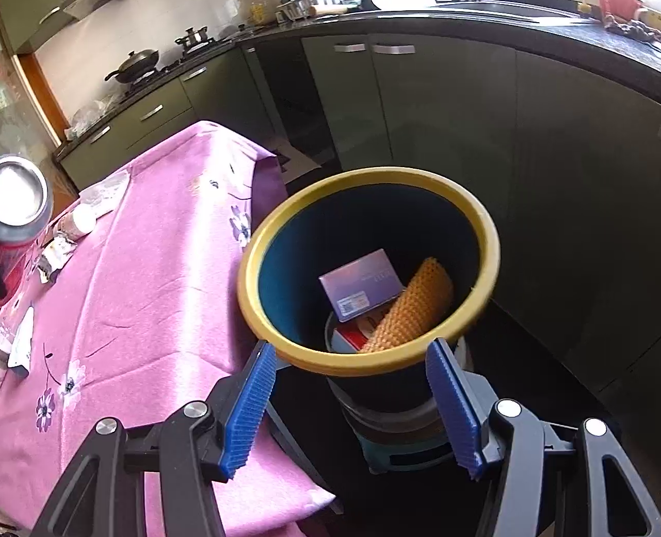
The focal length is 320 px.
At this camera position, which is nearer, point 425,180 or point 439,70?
point 425,180

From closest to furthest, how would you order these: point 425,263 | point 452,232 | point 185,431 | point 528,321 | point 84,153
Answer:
point 185,431 → point 452,232 → point 425,263 → point 528,321 → point 84,153

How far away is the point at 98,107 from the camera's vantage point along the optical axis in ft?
4.652

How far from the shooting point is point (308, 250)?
0.362 m

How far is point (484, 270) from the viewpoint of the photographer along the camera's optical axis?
0.707 ft

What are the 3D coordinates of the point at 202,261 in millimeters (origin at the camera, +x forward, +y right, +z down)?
(256, -109, -6)

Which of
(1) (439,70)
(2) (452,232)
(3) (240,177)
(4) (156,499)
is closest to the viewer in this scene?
(4) (156,499)

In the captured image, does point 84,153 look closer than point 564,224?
No

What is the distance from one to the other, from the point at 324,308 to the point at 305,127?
3.901ft

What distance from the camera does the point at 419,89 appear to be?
1.914 feet

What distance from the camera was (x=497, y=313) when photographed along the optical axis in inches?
32.20

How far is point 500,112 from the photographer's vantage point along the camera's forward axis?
0.434m

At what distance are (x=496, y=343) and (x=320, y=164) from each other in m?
1.119

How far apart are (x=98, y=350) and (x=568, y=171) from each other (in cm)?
63.1

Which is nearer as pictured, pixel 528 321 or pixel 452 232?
pixel 452 232

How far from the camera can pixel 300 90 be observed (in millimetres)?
1143

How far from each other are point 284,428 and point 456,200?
53.8cm

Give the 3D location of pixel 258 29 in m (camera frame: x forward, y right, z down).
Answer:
(1.535, -0.472, -1.485)

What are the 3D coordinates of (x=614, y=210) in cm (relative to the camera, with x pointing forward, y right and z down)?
(32.2, 41.7, -8.8)

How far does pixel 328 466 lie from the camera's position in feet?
2.287

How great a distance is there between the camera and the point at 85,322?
0.245 m

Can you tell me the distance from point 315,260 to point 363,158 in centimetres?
77.8

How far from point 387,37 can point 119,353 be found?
2.362 ft
